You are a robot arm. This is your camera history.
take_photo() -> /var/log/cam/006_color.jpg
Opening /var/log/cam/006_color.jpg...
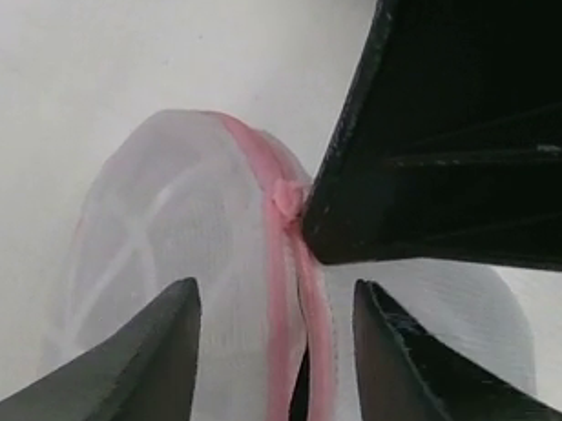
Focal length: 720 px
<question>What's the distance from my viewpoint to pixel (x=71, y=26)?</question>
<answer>Approximately 398 millimeters</answer>
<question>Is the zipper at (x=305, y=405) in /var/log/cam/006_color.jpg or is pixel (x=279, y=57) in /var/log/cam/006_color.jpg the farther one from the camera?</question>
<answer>Pixel (x=279, y=57) in /var/log/cam/006_color.jpg</answer>
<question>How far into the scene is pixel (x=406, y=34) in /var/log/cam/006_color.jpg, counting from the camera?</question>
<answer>Approximately 117 millimeters</answer>
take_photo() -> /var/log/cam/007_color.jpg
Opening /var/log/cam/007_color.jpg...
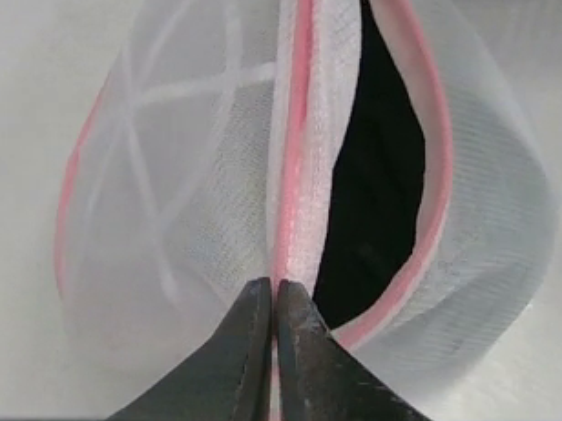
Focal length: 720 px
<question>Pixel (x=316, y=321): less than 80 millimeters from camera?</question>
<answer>No</answer>
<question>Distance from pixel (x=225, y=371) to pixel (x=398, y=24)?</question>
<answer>Approximately 130 millimeters</answer>
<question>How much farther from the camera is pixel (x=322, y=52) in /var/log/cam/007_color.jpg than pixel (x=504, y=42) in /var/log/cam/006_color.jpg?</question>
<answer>55 millimeters</answer>
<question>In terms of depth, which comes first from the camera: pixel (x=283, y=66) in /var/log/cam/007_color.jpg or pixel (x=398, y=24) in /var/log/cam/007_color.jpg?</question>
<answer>Pixel (x=283, y=66) in /var/log/cam/007_color.jpg</answer>
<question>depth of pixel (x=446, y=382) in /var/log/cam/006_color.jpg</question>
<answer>Approximately 91 millimeters</answer>
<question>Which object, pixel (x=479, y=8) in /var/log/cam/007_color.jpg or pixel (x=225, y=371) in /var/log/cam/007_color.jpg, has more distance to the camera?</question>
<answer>Pixel (x=479, y=8) in /var/log/cam/007_color.jpg</answer>
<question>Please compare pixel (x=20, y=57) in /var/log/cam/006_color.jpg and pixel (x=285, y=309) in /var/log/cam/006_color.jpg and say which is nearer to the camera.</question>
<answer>Pixel (x=285, y=309) in /var/log/cam/006_color.jpg</answer>
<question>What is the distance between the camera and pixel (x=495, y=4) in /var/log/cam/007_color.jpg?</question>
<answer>Approximately 404 millimeters</answer>
